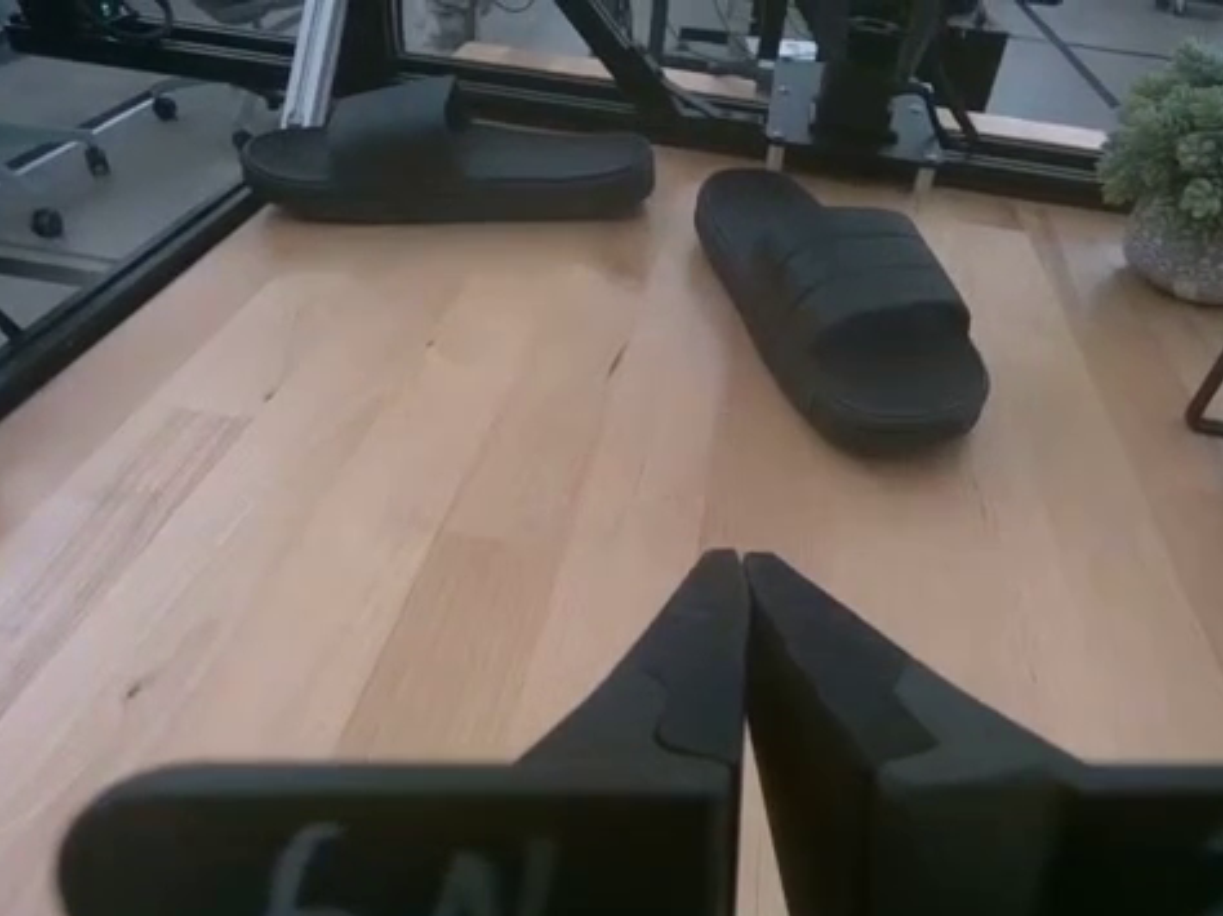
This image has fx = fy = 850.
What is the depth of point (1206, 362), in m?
0.450
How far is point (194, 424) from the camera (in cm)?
33.6
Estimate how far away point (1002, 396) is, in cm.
40.8
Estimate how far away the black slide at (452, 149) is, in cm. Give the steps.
Actual span ≈ 23.1 cm
Endpoints: (246, 149), (648, 149)
Span in the image = 648 - 246 = 402 px
Distance = focal length * actual span / span in the image = 850 * 23.1 / 402 = 48.8 cm
